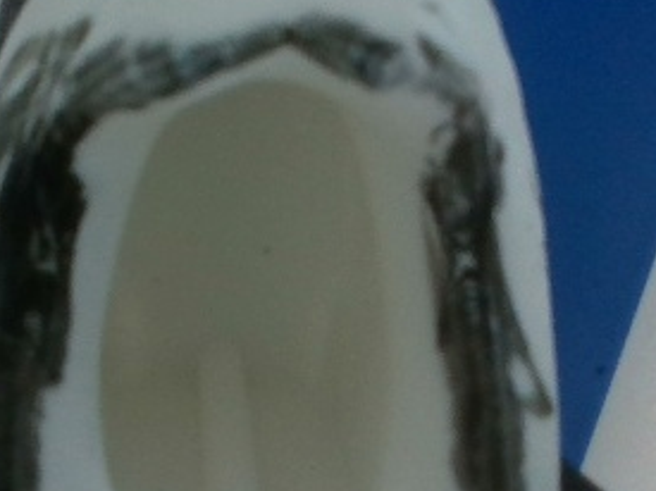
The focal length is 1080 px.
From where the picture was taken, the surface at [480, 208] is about 0.142 meters away.
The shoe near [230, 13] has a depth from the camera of 0.077 meters.
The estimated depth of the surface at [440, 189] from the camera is 0.083 meters.
